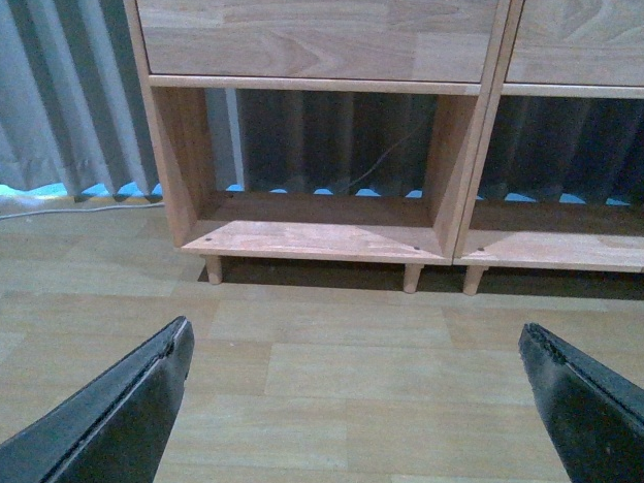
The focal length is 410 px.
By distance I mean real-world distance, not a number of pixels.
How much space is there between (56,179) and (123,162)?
0.681 ft

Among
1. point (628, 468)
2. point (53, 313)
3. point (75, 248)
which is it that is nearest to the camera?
point (628, 468)

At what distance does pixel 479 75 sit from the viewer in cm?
68.3

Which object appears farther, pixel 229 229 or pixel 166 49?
pixel 229 229

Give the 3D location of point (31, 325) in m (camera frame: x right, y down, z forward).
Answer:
(-0.630, 0.182, 0.876)

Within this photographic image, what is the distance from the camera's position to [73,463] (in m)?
0.060

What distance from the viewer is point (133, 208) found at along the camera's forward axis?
4.231ft

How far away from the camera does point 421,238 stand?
934mm

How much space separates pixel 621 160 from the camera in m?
1.064

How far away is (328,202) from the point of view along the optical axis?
3.517 ft

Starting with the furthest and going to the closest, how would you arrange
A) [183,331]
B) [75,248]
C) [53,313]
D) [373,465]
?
[75,248]
[53,313]
[373,465]
[183,331]

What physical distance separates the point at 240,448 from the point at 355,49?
66.6 centimetres

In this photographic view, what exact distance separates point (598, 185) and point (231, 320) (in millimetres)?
1044

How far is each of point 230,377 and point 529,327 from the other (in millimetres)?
731

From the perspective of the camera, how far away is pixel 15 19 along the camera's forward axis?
1010 mm

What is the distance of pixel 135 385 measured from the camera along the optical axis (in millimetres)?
75

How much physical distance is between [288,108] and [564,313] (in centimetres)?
82.4

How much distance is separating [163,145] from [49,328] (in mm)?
478

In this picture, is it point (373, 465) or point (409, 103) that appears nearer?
point (373, 465)

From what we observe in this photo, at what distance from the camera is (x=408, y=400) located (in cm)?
72.3

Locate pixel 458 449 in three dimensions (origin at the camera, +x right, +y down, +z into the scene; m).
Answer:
(0.218, 0.331, 0.647)

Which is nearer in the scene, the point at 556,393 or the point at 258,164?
the point at 556,393

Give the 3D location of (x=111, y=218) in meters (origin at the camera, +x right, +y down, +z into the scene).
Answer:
(-0.642, -0.071, 1.248)
